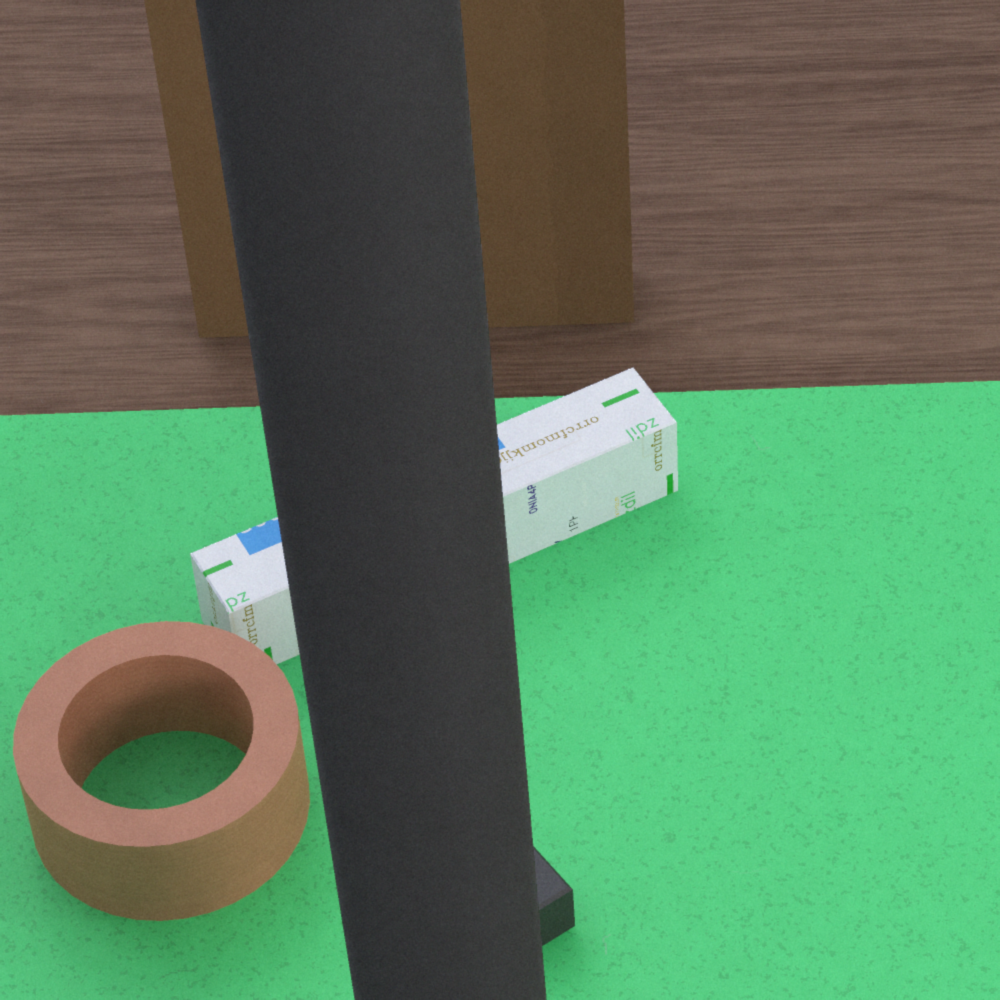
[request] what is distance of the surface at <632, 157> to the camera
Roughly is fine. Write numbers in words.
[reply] Two hundred ninety-eight centimetres.
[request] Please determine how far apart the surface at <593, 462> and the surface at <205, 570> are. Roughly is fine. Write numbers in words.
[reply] Seventeen centimetres.
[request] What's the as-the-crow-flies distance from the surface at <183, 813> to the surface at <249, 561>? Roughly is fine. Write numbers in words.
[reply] Thirteen centimetres.
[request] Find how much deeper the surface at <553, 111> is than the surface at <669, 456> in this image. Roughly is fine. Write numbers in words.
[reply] One hundred twenty centimetres.
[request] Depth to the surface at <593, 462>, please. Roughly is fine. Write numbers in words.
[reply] One hundred forty-five centimetres.
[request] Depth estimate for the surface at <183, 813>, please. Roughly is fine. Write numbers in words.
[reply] One hundred thirty-three centimetres.
